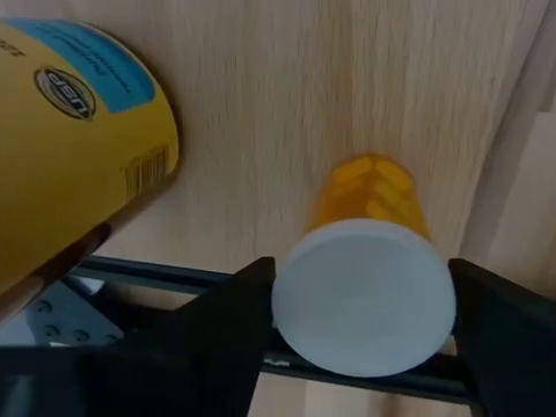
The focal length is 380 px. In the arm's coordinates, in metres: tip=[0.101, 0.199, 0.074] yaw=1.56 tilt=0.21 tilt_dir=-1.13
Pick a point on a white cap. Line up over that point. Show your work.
White cap: pixel (364, 295)
Spot straight below the gripper: (369, 277)
Offset right in the image ≈ 0.001 m
Offset up in the image ≈ 0.008 m, ignoring height (the point only appears below the landing spot because of the viewpoint)
Image right, in the arm's axes = (cos(yaw), sin(yaw)) = (cos(1.56), sin(1.56)) = (0.011, 1.000)
Image up, in the arm's axes = (-sin(yaw), cos(yaw)) = (-1.000, 0.011)
Move = offset right × image right + offset up × image up = 0.001 × (0.011, 1.000) + 0.008 × (-1.000, 0.011) = (-0.008, 0.001) m
Goal = tip + move = (0.101, 0.199) + (-0.008, 0.001) = (0.093, 0.200) m
Distance to move = √((-0.008)² + 0.001²) = 0.008 m
Lined up already (within 0.02 m)? 0.008 < 0.02, so yes
